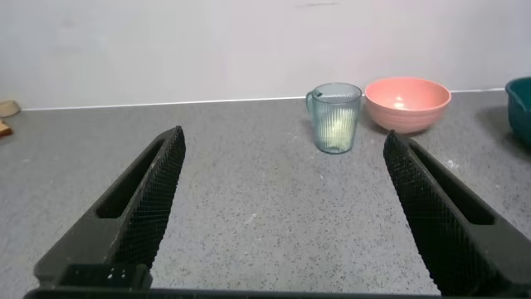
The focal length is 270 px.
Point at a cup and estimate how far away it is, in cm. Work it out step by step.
Pixel: (335, 118)
Edge pixels: (333, 83), (333, 154)
Size in pixels = 154 - 83 = 71 px
True size ≈ 13.2 cm
Distance = focal length × true size / size in pixels = 270 × 13.2 / 71 = 50.2 cm
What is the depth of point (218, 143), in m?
0.582
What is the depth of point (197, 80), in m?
0.733
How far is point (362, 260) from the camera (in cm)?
32.5
